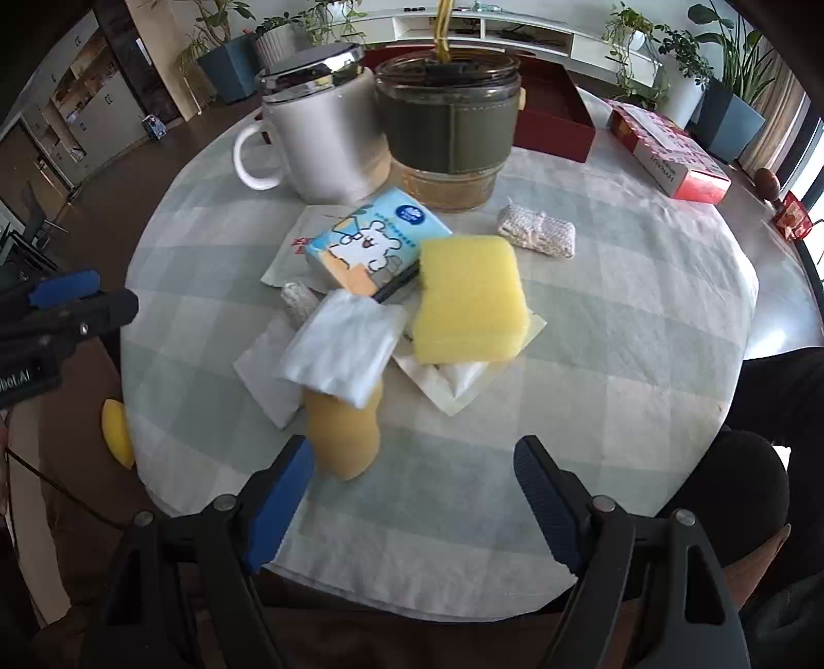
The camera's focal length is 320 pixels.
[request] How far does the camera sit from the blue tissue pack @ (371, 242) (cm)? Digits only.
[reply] 17.0
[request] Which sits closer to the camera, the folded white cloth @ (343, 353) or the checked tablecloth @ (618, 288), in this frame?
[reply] folded white cloth
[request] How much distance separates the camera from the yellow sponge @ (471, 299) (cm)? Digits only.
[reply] 14.7
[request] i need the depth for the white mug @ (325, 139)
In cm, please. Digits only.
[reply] 16.5
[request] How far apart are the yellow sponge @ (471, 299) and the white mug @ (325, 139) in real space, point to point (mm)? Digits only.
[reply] 144
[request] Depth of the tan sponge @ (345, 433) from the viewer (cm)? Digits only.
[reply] 13.3
